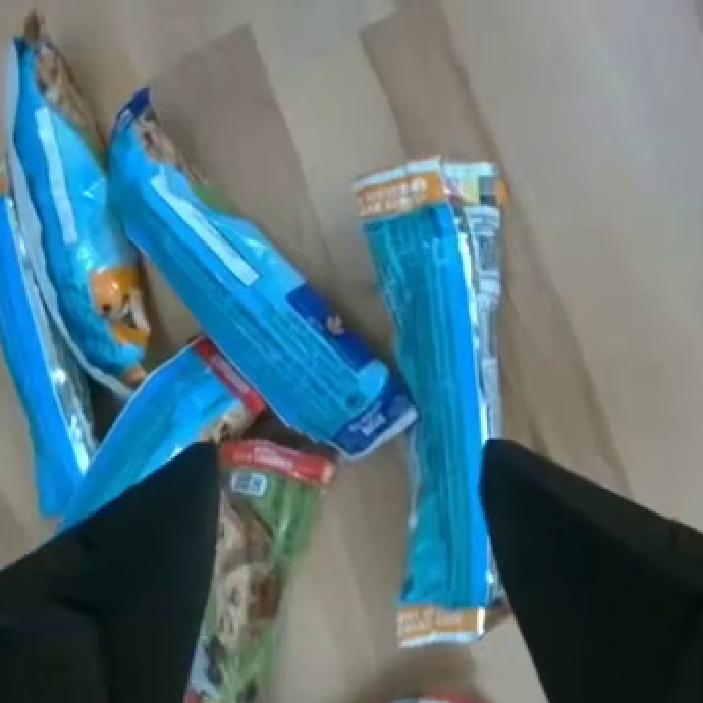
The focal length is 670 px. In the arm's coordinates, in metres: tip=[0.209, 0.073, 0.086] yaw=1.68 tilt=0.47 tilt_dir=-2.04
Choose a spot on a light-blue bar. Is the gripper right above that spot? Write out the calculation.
Light-blue bar: pixel (439, 408)
Spot straight below the gripper: (450, 404)
Offset right in the image ≈ -0.003 m
Offset up in the image ≈ -0.002 m
Image right, in the arm's axes = (cos(yaw), sin(yaw)) = (cos(1.68), sin(1.68)) = (-0.109, 0.994)
Image up, in the arm's axes = (-sin(yaw), cos(yaw)) = (-0.994, -0.109)
Move = offset right * image right + offset up * image up = -0.003 * (-0.109, 0.994) + (-0.002) * (-0.994, -0.109) = (0.002, -0.003) m
Goal = tip + move = (0.209, 0.073) + (0.002, -0.003) = (0.211, 0.070) m
Length of the move = sqrt(0.002^2 + (-0.003)^2) = 0.004 m
Lined up (within 0.02 m)? 0.004 < 0.02, so yes
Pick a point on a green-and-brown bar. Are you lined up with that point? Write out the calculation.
Green-and-brown bar: pixel (261, 549)
Spot straight below the gripper: (450, 404)
Offset right in the image ≈ -0.059 m
Offset up in the image ≈ -0.051 m
Image right, in the arm's axes = (cos(yaw), sin(yaw)) = (cos(1.68), sin(1.68)) = (-0.109, 0.994)
Image up, in the arm's axes = (-sin(yaw), cos(yaw)) = (-0.994, -0.109)
Move = offset right * image right + offset up * image up = -0.059 * (-0.109, 0.994) + (-0.051) * (-0.994, -0.109) = (0.057, -0.053) m
Goal = tip + move = (0.209, 0.073) + (0.057, -0.053) = (0.266, 0.020) m
Length of the move = sqrt(0.057^2 + (-0.053)^2) = 0.078 m
Lined up (within 0.02 m)? 0.078 >= 0.02, so no
